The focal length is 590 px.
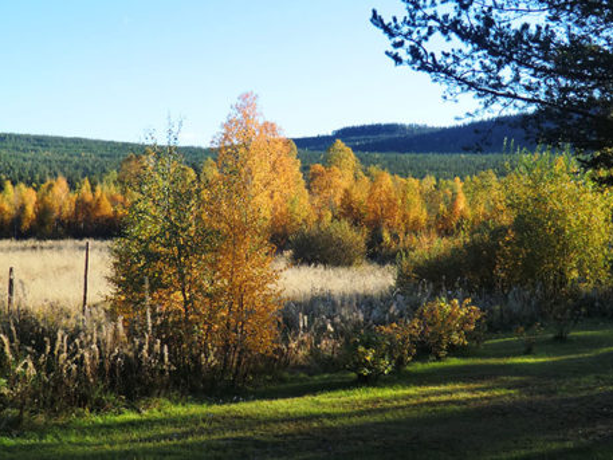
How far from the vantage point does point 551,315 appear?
15829 millimetres

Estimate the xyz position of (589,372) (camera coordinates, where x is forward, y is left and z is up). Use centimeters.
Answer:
(1029, -490, -246)

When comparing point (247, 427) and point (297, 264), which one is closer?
point (247, 427)

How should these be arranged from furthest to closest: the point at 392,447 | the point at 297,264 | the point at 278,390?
the point at 297,264
the point at 278,390
the point at 392,447

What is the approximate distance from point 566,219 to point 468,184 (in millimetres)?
45944

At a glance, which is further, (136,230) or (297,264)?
(297,264)

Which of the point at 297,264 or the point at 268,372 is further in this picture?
the point at 297,264

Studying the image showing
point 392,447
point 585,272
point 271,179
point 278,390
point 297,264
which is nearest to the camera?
point 392,447

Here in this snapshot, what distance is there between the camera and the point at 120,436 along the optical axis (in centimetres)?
702

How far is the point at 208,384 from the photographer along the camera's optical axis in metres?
9.36

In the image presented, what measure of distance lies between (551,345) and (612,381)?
3.41 m

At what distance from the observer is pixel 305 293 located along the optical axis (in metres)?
17.9

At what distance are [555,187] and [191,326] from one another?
491 inches

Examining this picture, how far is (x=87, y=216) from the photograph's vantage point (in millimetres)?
64199

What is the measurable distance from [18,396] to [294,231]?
27.7 metres

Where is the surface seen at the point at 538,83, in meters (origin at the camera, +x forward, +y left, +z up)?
(8.46, -3.31, 2.09)

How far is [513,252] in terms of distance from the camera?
18.0 meters

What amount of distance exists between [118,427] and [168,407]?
1.04m

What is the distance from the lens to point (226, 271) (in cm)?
966

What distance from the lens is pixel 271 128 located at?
3517cm

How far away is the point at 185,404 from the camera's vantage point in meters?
8.62

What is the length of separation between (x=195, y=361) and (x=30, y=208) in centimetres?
5880

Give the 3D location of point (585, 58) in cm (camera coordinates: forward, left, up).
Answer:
(800, -376, 231)
